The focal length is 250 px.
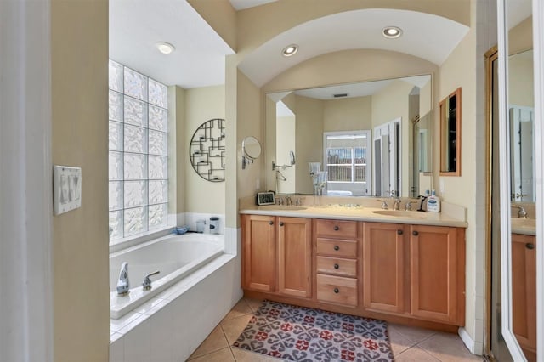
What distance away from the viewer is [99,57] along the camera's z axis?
82cm

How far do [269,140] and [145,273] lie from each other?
191cm

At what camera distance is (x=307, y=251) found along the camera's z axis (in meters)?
2.23

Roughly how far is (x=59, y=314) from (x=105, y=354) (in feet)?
1.11

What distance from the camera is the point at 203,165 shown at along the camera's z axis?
10.3 feet

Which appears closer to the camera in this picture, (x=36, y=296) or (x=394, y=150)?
(x=36, y=296)

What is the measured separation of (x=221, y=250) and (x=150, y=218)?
1.06 meters

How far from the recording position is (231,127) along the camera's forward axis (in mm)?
2340

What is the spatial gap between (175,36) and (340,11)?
1341 mm

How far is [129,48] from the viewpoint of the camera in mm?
2176

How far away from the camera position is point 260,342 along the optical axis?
72.0 inches

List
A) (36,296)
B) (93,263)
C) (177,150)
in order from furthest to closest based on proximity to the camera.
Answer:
1. (177,150)
2. (93,263)
3. (36,296)

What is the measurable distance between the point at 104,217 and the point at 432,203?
7.98ft

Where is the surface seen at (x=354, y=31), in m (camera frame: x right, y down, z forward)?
(0.74, -1.33, 2.22)

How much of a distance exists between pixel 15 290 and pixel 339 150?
2.65m

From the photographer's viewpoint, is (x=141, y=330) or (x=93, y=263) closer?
(x=93, y=263)

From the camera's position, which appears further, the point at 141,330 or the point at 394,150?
the point at 394,150

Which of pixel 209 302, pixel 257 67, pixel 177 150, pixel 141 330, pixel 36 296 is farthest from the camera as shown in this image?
pixel 177 150

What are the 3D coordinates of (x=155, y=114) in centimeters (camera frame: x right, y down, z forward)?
(-135, -78, 292)

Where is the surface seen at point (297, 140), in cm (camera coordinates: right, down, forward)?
(30, -46, 288)

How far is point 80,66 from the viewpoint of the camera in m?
0.73

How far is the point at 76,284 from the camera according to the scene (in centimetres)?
70

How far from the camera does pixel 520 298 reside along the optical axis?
79 cm
